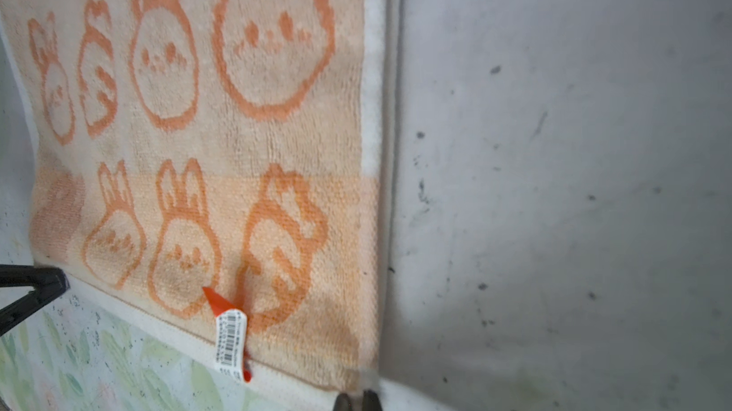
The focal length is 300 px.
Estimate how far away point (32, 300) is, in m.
0.193
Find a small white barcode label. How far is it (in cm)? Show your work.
Location: (230, 340)
Edges: (230, 375), (231, 309)
Size in pixels = sqrt((231 - 230)^2 + (375 - 309)^2) = 66 px
Physical size: about 3.0 cm
Distance from the camera = focal length * physical size / size in pixels = 300 * 3.0 / 66 = 13.6 cm
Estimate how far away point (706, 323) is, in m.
0.064
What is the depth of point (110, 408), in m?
0.249
